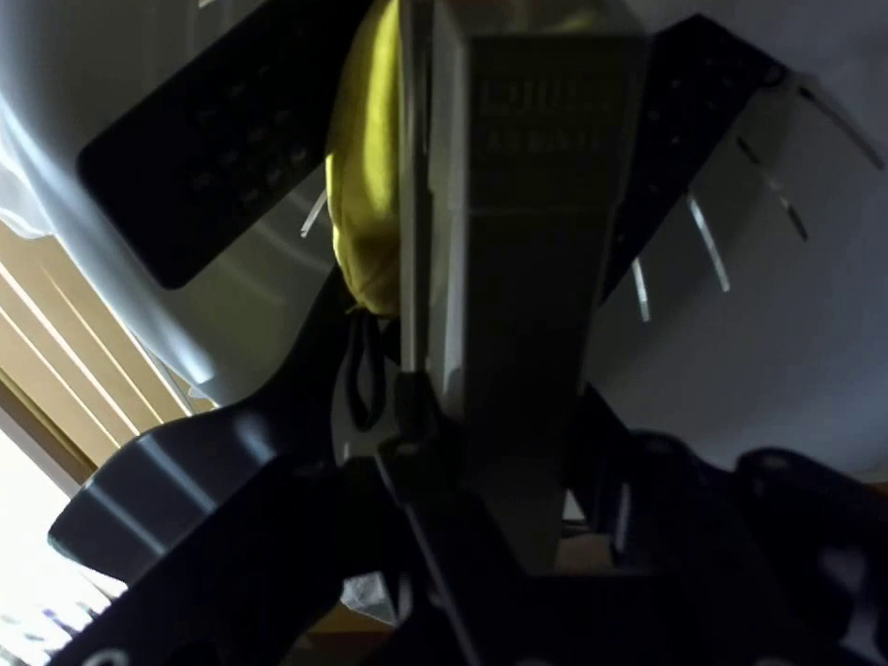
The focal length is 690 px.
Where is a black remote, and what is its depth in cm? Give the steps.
Pixel: (214, 146)
Endpoints: (200, 54), (301, 178)
Apparent span = sqrt((301 - 200)^2 + (178 - 54)^2) = 160 px
Real span: about 4.1 cm
Distance from the camera = focal length * real span / apparent span = 690 * 4.1 / 160 = 17.7 cm
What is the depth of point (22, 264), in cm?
42.2
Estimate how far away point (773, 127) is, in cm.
23.7
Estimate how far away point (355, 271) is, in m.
0.188
